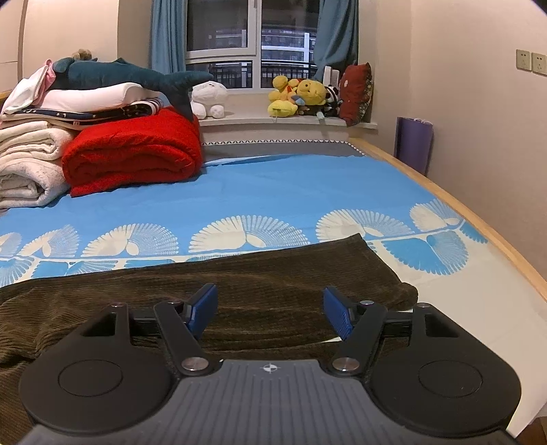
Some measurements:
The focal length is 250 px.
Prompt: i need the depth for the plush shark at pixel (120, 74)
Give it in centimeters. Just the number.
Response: 78.7

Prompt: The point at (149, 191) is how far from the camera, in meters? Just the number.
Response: 0.823

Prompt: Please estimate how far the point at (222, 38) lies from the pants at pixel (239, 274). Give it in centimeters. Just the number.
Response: 210.7

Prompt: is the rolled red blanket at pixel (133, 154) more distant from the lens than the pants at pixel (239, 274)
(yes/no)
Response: Yes

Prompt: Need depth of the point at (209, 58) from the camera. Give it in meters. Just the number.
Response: 1.753

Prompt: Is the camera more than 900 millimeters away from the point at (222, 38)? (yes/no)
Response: Yes

